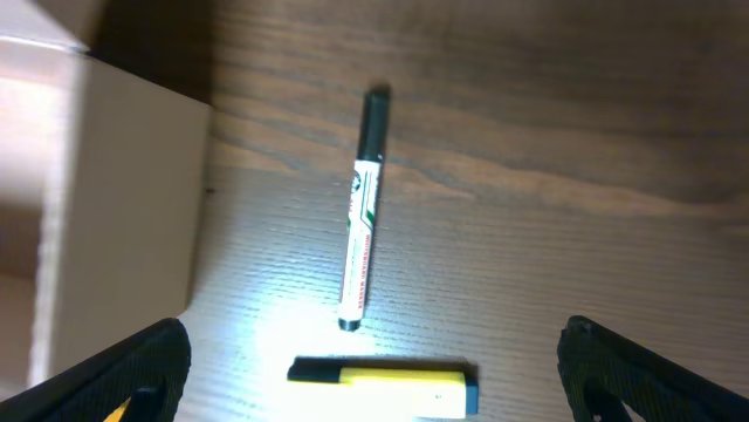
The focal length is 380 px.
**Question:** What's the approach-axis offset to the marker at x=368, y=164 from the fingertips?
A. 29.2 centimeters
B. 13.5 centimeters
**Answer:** B

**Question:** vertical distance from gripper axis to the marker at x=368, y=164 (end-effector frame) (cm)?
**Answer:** Up 0.5 centimeters

